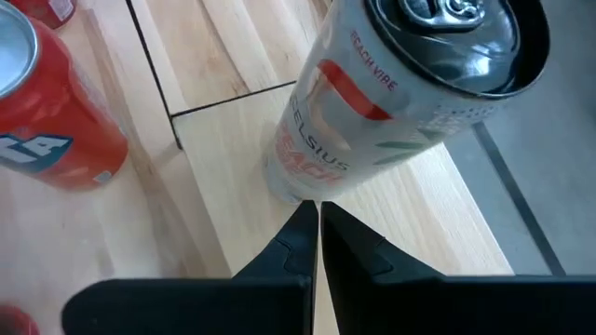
Which side of the frame, right or left, is free of the red can at (62, 140)?
right
Suppose the image is mirrored top-to-bottom; is the red can at (62, 140) then positioned lower in it than the silver canned beverage at (419, 64)?
no
If the image were flipped vertically, which would be further left, the silver canned beverage at (419, 64) or the red can at (62, 140)?
the red can
If the camera focused exactly on the silver canned beverage at (419, 64), would the red can at (62, 140) be blurred because it lies behind the focus or in front of the focus?
behind the focus
In a 1x2 grid whose cells are indexed by increasing x, which cell contains the silver canned beverage at (419, 64), column 0 or column 1?
column 1
First claim: the red can at (62, 140) is closer to the camera than the silver canned beverage at (419, 64). Second claim: the silver canned beverage at (419, 64) is closer to the camera than the red can at (62, 140). Which should be accepted, the second claim or the first claim?
the second claim
